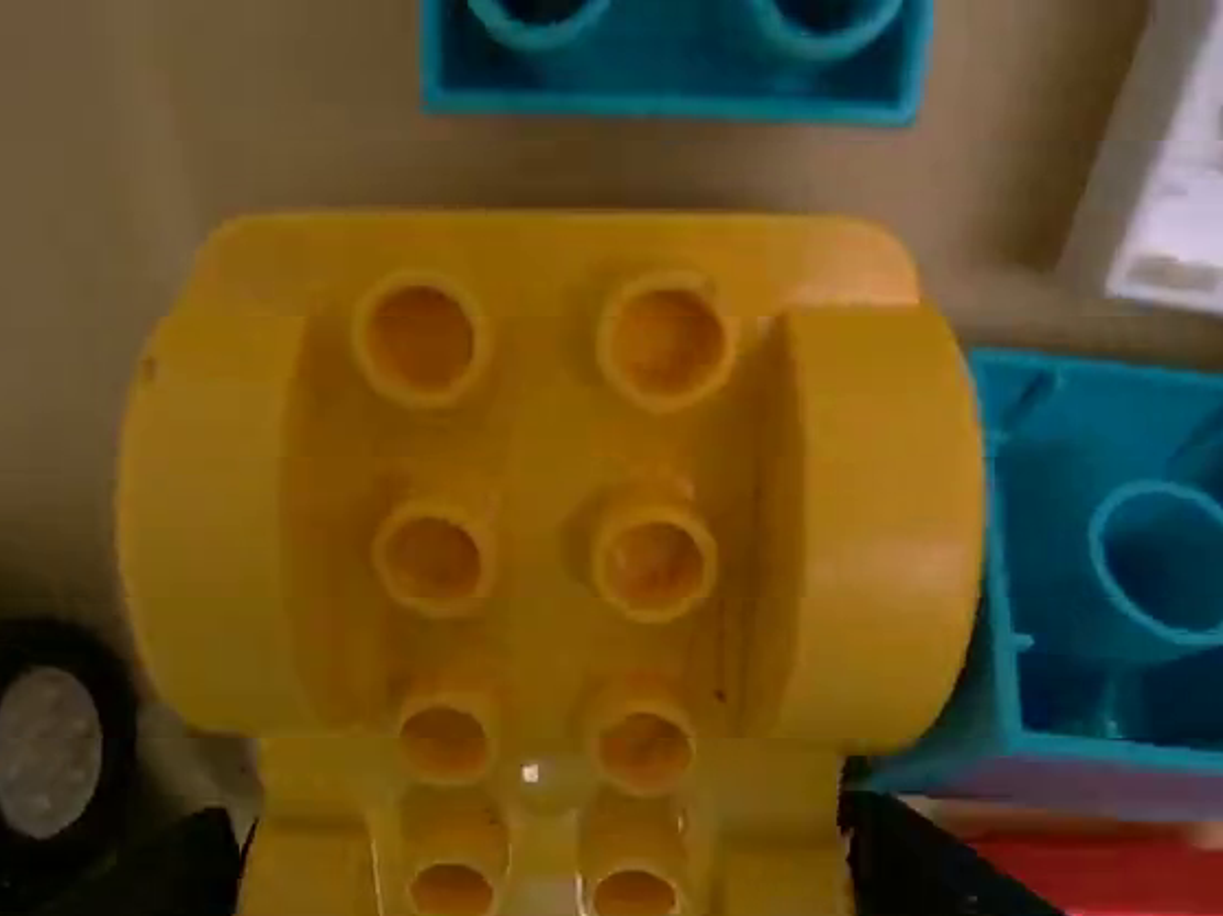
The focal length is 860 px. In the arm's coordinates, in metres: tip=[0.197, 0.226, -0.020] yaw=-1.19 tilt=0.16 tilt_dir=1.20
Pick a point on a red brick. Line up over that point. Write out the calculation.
Red brick: at (1134, 879)
Where the gripper would land: (543, 847)
Offset right in the image ≈ 0.062 m
Offset up in the image ≈ 0.000 m
Image right, in the arm's axes = (cos(yaw), sin(yaw)) = (cos(-1.19), sin(-1.19)) = (0.372, -0.928)
Image up, in the arm's axes = (-sin(yaw), cos(yaw)) = (0.928, 0.372)
Move = offset right · image right + offset up · image up = 0.062 · (0.372, -0.928) + 0.000 · (0.928, 0.372) = (0.023, -0.058) m
Goal = tip + move = (0.197, 0.226) + (0.023, -0.058) = (0.220, 0.168) m
Distance to move = √(0.023² + (-0.058)²) = 0.062 m
Lined up before the move (within 0.02 m)? 0.062 ≥ 0.02, so no
